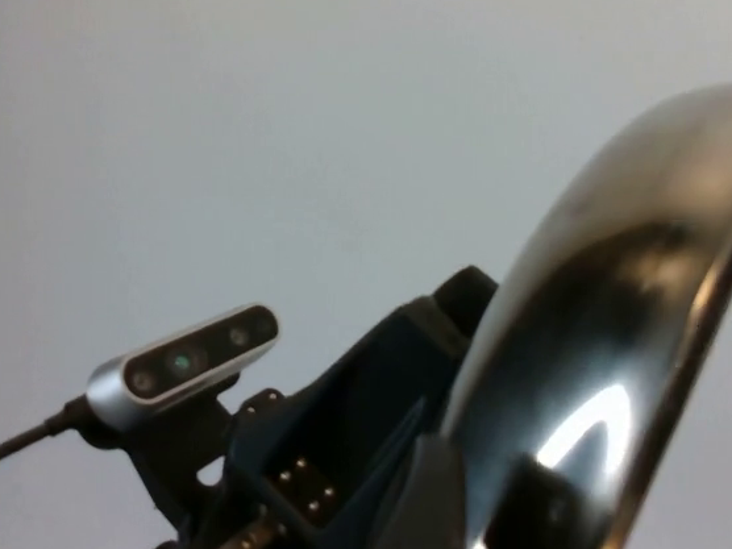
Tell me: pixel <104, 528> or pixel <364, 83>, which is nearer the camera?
Pixel <364, 83>.
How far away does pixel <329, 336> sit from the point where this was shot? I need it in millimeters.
658 millimetres.
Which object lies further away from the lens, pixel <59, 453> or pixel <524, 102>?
Pixel <59, 453>.
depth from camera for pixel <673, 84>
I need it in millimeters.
565 millimetres.
